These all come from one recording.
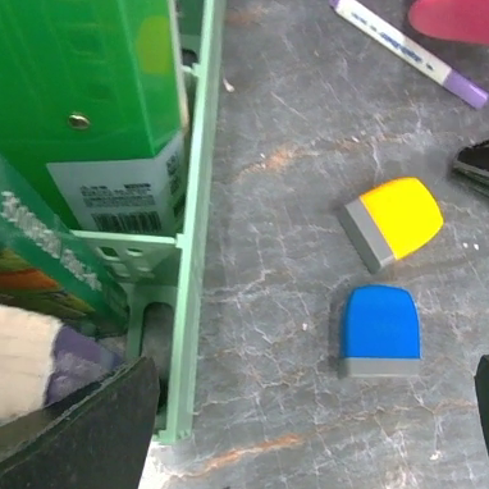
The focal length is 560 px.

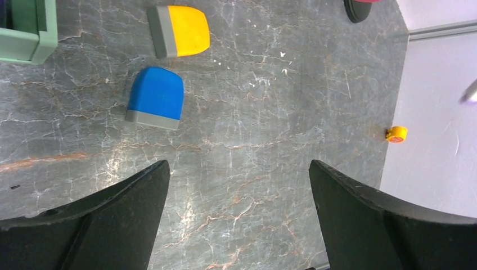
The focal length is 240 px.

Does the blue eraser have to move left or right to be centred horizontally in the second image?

right

